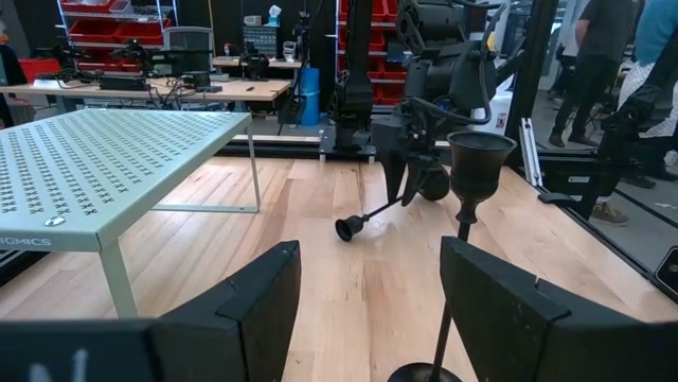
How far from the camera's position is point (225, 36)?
392.9 cm

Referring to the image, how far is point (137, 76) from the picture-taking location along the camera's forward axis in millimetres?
2021

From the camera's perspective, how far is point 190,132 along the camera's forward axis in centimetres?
36.8

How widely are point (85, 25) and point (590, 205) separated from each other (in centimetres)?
541.9

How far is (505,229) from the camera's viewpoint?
49.6 cm

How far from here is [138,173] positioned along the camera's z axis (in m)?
0.256

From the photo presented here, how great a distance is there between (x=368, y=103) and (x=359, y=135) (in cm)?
8.5

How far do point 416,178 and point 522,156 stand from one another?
348 millimetres

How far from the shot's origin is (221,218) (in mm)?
502

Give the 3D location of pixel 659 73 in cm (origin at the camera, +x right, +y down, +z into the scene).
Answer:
(63.1, -23.9, 67.5)

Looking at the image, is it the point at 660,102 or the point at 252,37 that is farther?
the point at 252,37

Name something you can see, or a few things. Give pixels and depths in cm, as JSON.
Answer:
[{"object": "black candle stick holder", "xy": [364, 216], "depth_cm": 46.3}]

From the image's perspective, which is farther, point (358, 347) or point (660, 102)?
point (660, 102)

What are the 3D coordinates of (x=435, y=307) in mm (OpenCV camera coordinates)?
(96, 115, 349)

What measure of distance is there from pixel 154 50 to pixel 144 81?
845 millimetres

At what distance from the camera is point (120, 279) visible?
201 millimetres

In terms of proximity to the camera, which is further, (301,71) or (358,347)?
(301,71)

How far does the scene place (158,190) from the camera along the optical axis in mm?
238
